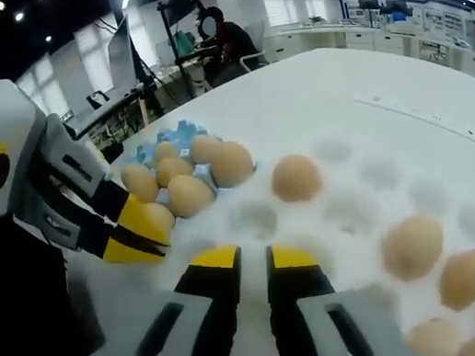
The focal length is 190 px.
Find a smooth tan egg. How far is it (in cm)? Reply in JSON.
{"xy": [296, 182], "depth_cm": 14.4}
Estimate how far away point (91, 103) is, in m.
1.550
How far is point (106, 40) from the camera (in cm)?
248.1
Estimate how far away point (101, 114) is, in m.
0.425
